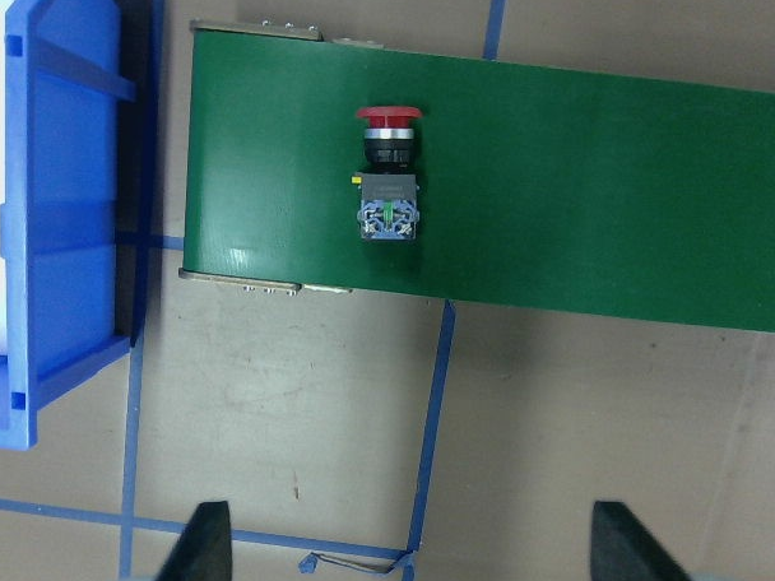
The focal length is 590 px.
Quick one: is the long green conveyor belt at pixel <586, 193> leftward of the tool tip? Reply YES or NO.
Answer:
NO
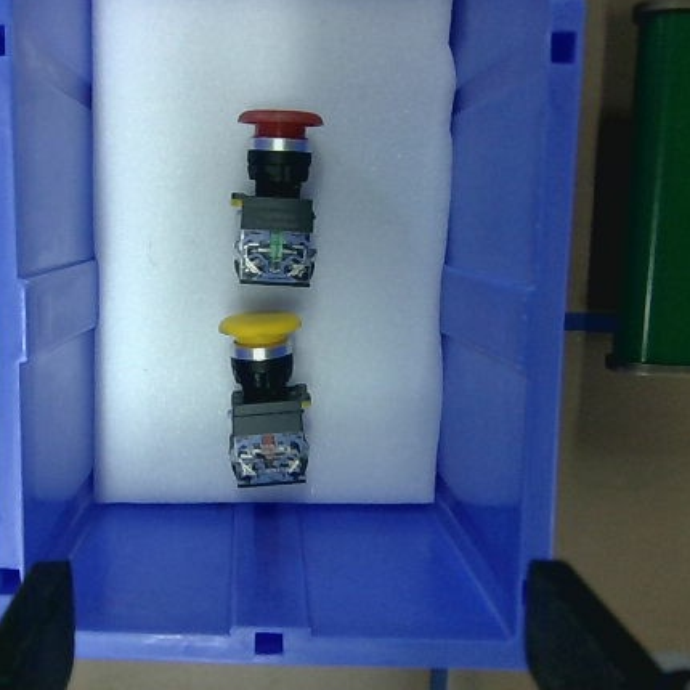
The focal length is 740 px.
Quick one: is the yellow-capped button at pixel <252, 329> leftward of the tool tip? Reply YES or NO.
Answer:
YES
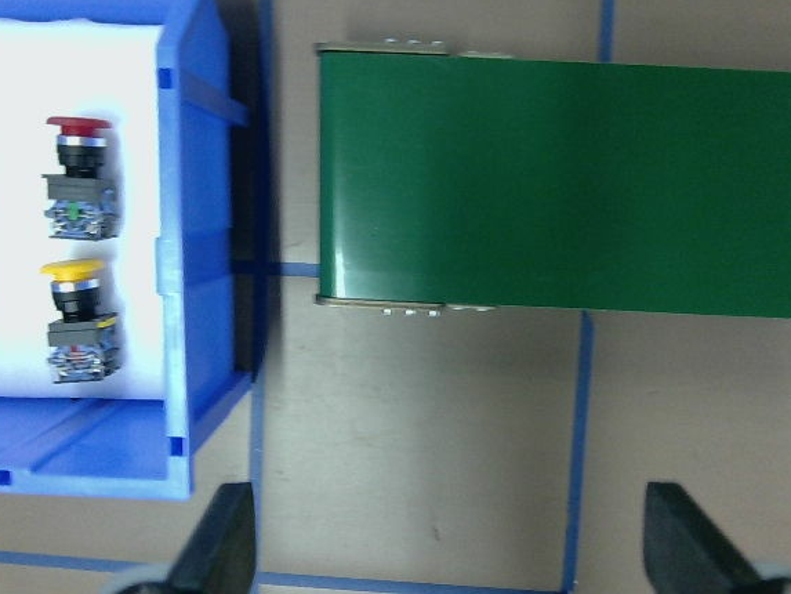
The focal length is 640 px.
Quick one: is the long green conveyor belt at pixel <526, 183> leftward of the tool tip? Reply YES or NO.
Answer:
NO
